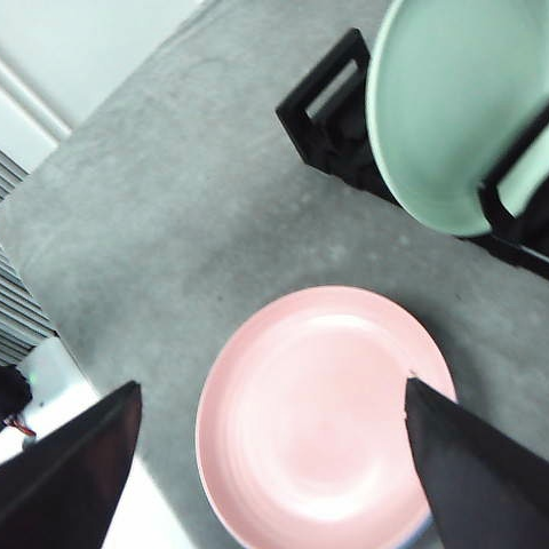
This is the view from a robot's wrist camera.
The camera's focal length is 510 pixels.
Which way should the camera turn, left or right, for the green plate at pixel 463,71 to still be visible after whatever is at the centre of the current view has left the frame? right
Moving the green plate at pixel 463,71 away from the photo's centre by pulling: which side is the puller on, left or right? right
